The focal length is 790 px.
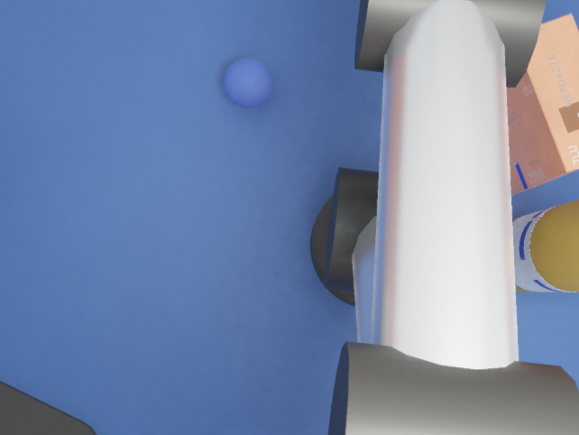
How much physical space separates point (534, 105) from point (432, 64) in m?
0.158

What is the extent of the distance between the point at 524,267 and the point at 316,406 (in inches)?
7.94

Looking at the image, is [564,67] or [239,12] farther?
[239,12]

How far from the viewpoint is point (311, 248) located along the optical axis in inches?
24.13

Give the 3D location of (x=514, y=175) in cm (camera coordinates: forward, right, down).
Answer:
(57.9, 16.5, -3.1)

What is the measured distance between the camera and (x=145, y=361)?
2.082ft

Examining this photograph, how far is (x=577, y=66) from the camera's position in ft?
1.606

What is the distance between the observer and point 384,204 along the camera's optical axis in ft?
1.145

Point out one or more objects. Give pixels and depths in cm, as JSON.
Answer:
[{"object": "ball", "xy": [248, 82], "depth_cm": 61.6}, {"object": "box", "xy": [557, 111], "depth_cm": 48.7}]

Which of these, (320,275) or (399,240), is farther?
(320,275)

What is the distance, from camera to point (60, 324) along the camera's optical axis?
25.06 inches

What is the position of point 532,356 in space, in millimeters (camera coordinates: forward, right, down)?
(638, 197, 113)

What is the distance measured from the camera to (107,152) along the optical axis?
64.9 cm

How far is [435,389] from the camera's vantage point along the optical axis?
0.923 ft

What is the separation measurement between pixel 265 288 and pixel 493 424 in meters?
0.378

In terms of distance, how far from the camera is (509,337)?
0.309 meters

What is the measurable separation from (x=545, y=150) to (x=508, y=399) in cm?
26.3

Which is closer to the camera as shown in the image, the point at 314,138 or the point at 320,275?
the point at 320,275
